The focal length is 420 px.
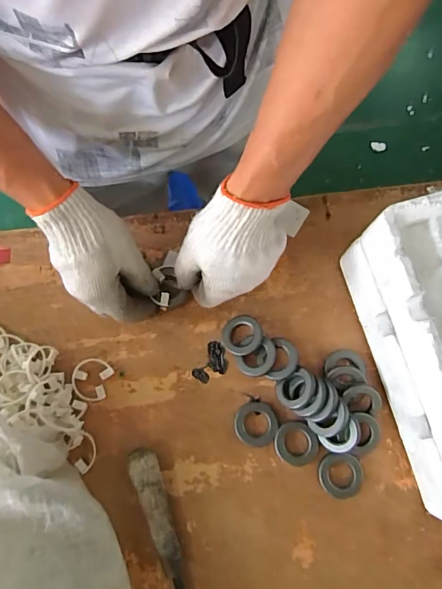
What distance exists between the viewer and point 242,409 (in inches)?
17.49

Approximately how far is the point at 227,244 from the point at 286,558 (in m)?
0.313

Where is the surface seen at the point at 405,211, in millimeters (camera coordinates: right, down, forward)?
(164, -74, 372)

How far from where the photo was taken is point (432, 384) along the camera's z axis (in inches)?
14.25

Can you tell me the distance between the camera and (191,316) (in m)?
0.469

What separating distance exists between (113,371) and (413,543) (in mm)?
352

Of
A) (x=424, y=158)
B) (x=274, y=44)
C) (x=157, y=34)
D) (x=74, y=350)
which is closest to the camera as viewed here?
(x=157, y=34)

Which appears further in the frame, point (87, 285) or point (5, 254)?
point (5, 254)

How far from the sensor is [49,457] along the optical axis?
1.203 ft

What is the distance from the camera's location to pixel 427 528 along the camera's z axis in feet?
1.390

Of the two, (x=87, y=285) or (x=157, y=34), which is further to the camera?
(x=87, y=285)

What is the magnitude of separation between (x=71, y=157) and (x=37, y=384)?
0.759 feet

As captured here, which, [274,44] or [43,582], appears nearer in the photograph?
[43,582]

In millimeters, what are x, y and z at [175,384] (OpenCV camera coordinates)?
(-48, 97, 451)

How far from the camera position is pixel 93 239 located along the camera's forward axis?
370 millimetres

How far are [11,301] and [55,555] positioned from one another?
0.849 feet

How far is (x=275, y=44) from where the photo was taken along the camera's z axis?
40.2 centimetres

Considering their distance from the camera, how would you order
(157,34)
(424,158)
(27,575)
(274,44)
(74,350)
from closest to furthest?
1. (157,34)
2. (27,575)
3. (274,44)
4. (74,350)
5. (424,158)

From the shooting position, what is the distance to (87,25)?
0.274 m

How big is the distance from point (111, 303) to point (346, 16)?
0.290 m

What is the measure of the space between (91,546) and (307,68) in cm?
41.7

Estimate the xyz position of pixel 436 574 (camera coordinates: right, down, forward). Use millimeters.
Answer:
(213, 276, 415)

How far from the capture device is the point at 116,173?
472mm
